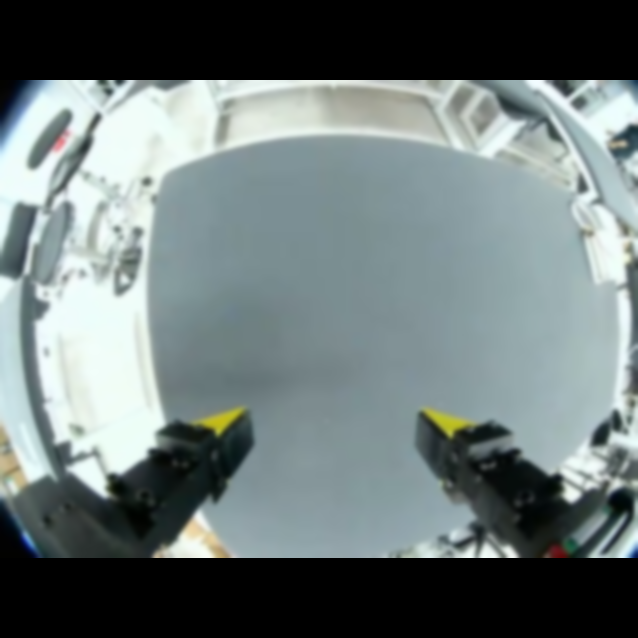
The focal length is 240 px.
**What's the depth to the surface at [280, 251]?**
286 mm.

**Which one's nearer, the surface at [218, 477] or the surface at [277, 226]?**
The surface at [218, 477].

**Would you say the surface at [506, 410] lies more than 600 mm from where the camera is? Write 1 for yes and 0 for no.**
0

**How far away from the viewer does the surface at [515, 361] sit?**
282 mm.

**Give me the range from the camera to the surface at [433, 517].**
270 mm.

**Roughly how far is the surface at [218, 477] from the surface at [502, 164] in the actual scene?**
597 mm.

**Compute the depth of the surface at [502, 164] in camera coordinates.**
301 mm.

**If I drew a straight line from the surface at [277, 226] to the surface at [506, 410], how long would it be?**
436 mm.

